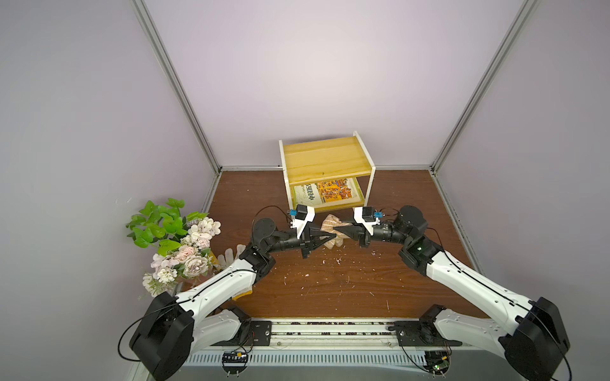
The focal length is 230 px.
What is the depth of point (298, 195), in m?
0.91
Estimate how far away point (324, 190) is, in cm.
91.6
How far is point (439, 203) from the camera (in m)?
1.15
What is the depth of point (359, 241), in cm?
63.0
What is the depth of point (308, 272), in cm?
89.0
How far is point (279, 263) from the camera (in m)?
0.91
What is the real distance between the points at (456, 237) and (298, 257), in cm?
67.4
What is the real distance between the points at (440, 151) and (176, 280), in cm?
124.8
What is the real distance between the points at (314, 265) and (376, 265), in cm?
24.5
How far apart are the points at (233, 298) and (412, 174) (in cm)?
102.6
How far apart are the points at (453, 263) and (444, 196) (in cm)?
75.3
